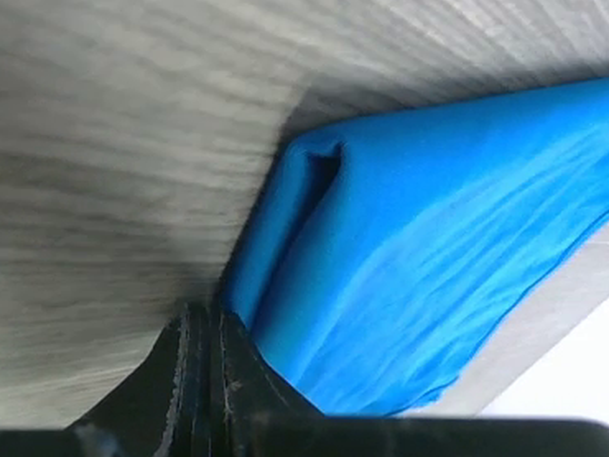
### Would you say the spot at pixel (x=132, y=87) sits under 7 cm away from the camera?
No

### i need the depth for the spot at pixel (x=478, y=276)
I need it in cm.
27.3

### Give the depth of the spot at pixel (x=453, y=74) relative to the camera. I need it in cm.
15.0

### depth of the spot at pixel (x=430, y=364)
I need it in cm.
33.2

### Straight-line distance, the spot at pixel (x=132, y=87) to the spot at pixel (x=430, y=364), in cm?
27.2

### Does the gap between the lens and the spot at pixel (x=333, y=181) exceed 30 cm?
No

